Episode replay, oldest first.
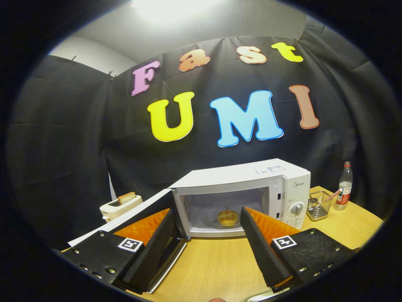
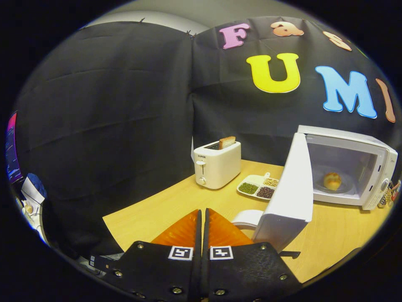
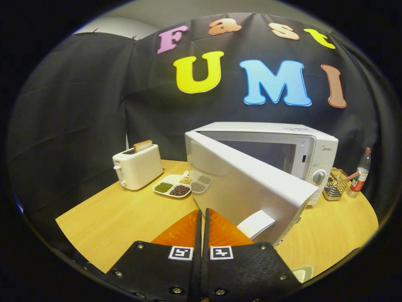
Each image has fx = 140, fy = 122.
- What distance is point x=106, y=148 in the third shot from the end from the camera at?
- 85.0 cm.
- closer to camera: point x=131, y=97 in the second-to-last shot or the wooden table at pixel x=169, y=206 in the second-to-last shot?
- The wooden table at pixel x=169, y=206 in the second-to-last shot.
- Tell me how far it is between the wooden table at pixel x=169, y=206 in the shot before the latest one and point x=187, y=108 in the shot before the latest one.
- 71.8 cm.
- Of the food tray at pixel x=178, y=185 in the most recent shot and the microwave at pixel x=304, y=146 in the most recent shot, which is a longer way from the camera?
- The food tray.
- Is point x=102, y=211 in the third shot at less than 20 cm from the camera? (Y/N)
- N.
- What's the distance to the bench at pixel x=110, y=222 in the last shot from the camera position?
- 30.1 cm.
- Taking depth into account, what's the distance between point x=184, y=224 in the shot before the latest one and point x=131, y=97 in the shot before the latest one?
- 73.2 cm.
